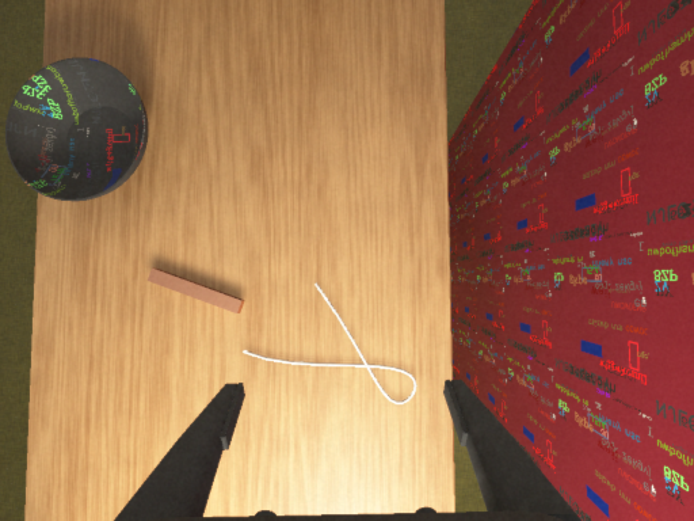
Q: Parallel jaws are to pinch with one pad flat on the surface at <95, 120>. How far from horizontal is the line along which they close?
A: 90°
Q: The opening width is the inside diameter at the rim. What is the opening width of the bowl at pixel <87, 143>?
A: 16.6 centimeters
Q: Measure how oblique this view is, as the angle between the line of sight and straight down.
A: 4°
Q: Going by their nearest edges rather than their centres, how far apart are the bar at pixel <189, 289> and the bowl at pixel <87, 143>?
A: 9.8 centimeters
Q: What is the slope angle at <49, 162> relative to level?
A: 40°
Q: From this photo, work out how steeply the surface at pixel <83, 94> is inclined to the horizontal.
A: 39°
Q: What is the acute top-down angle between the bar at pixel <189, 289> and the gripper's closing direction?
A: 20°
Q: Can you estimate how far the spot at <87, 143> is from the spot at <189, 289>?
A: 23.4 centimeters
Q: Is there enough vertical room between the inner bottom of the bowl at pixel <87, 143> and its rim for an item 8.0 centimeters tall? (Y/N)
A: N
